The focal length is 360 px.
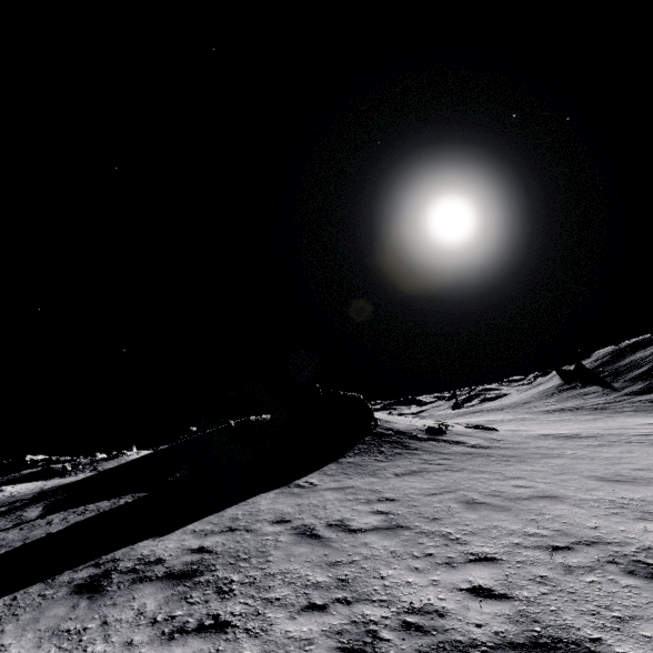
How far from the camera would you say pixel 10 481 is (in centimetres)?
4636

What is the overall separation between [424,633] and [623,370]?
6012 cm

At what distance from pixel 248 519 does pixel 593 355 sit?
8057cm

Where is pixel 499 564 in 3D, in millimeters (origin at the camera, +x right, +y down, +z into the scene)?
(2705, 3747, 5374)

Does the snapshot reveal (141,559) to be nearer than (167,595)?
No

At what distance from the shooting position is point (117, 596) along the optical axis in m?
6.05

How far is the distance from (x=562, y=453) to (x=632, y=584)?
11.0 meters

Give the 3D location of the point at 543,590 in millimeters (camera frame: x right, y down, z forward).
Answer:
(2890, 3527, 4547)

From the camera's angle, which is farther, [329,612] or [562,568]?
[562,568]

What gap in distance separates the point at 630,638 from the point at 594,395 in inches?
1940

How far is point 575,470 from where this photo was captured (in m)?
10.8

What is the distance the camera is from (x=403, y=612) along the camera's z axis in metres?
4.42

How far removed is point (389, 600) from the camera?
4739mm

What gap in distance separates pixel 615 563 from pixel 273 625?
4.96m

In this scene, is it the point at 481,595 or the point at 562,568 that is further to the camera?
the point at 562,568

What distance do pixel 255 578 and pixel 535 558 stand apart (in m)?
4.57

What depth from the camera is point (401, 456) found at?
15.4 m

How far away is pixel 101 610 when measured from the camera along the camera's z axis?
18.6 ft

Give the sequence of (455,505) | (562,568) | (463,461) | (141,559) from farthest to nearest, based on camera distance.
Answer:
(463,461) > (455,505) > (141,559) > (562,568)

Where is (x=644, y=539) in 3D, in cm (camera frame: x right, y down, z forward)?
(528, 355, 565)

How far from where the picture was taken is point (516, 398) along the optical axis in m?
65.3

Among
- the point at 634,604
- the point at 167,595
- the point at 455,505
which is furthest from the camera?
the point at 455,505

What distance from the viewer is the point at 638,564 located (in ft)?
16.1
